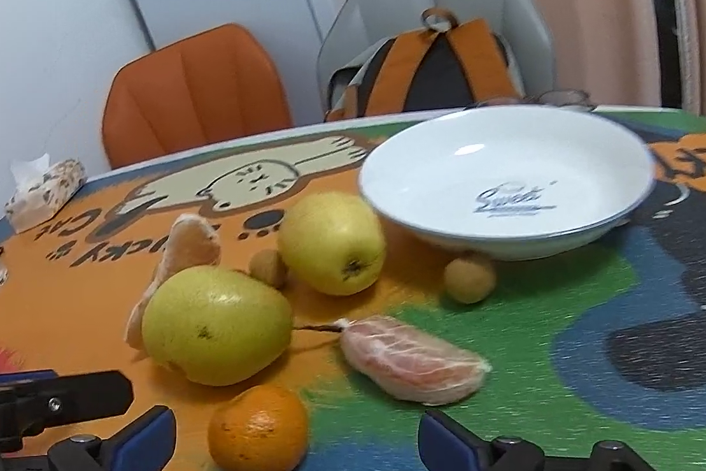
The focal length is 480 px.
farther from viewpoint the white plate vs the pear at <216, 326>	the white plate
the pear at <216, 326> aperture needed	0.072 m
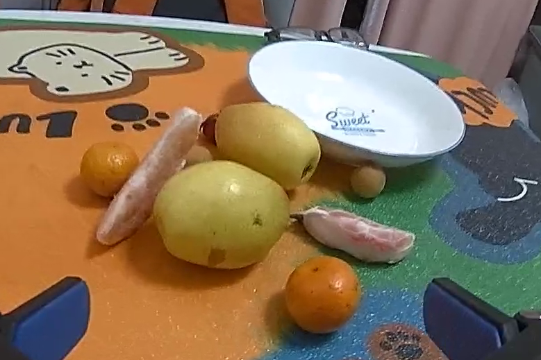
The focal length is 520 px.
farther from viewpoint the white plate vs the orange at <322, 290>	the white plate
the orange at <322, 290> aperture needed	0.043 m
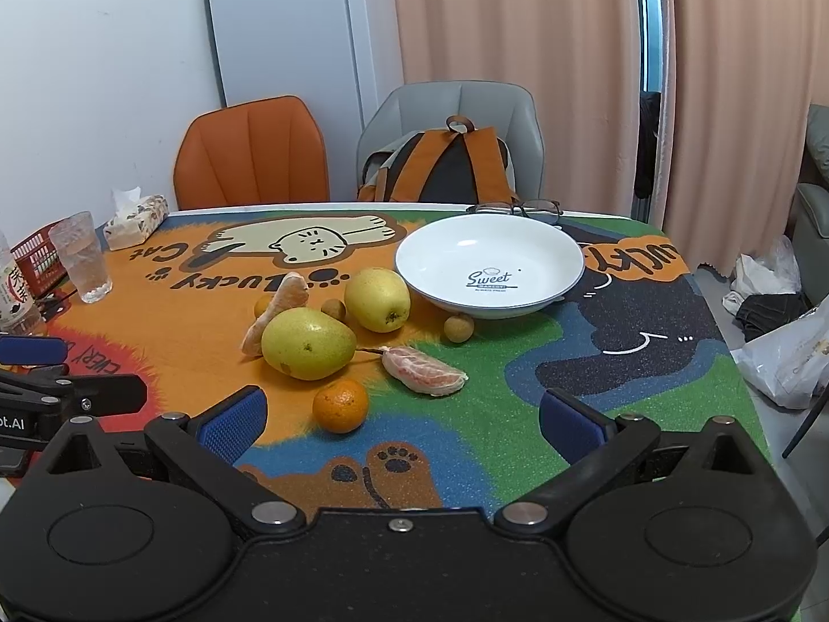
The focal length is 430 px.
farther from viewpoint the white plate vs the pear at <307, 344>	the white plate
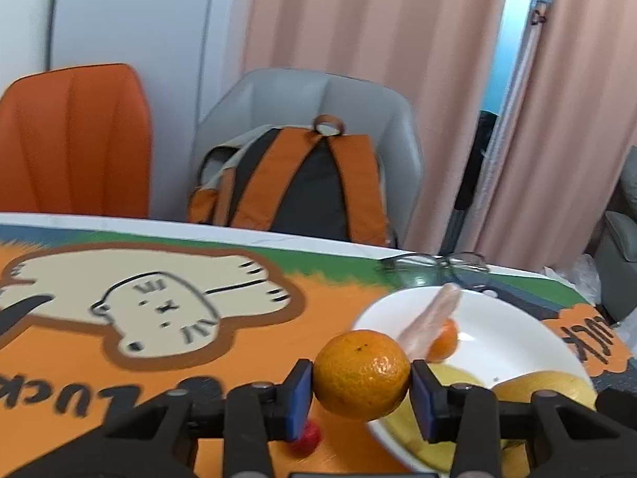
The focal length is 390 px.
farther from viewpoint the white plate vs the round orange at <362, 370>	the white plate
